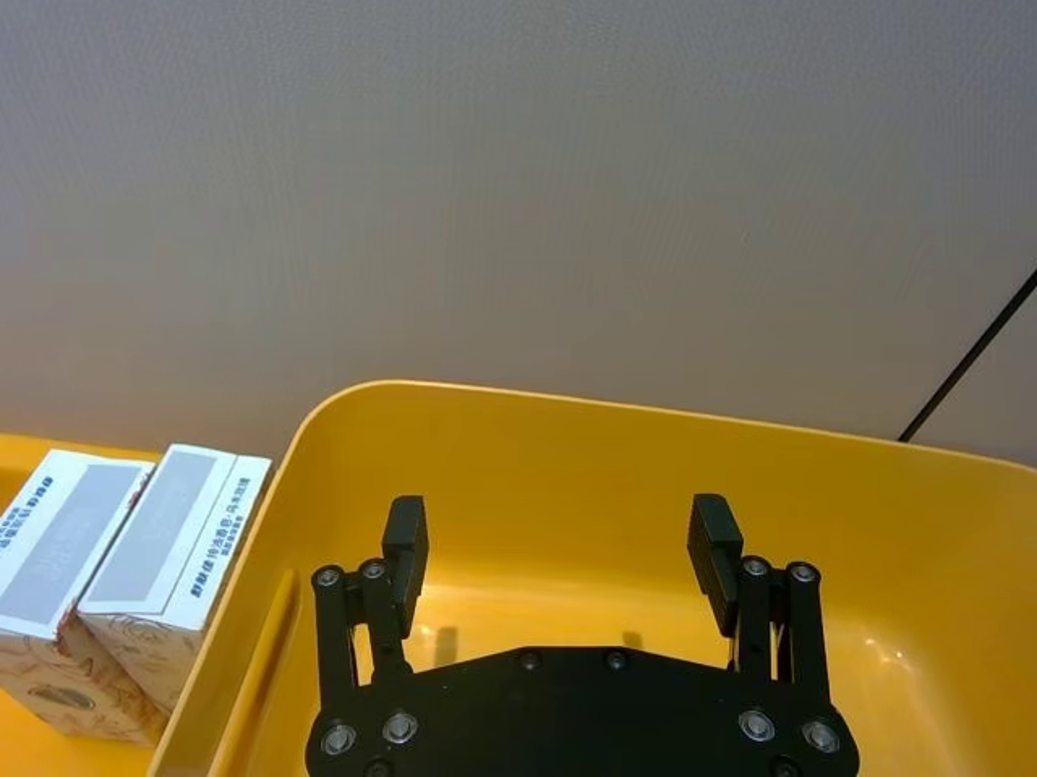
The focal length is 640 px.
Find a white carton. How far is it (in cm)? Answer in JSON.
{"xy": [149, 599], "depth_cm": 17.8}
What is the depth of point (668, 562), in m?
0.296
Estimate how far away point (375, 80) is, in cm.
16.4
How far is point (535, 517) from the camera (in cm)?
27.7
